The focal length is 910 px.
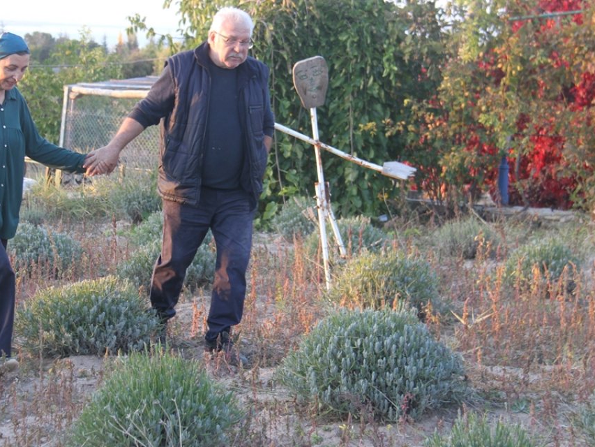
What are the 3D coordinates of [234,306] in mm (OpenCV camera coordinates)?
(-328, 432, 4763)

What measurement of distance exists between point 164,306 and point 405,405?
1.69m

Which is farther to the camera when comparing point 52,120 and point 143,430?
point 52,120

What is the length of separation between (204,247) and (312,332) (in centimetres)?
275

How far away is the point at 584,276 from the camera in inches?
261

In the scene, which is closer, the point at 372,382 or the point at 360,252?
the point at 372,382

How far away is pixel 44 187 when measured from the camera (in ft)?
33.0

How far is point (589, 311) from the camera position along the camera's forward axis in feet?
18.3

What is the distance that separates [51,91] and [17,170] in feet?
40.4

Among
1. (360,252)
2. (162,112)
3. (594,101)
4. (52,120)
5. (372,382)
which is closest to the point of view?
(372,382)

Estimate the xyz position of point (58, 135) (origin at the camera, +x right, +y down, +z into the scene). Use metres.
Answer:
(-4.24, -1.55, 15.99)

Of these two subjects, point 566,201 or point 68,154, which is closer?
point 68,154

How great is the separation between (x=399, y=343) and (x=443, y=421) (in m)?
0.41

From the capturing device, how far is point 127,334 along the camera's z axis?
15.8ft

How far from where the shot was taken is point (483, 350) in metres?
5.21

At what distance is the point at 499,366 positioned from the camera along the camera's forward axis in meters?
5.01

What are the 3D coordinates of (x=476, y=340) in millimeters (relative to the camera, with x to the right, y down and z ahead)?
(1010, 662, 5235)

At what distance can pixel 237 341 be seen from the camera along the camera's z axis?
16.0ft

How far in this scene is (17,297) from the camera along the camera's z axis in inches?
228

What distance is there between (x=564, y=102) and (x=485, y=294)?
387cm

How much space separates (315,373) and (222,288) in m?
0.85

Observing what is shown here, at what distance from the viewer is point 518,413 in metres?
4.25

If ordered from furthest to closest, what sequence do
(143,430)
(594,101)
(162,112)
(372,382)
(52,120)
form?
(52,120), (594,101), (162,112), (372,382), (143,430)
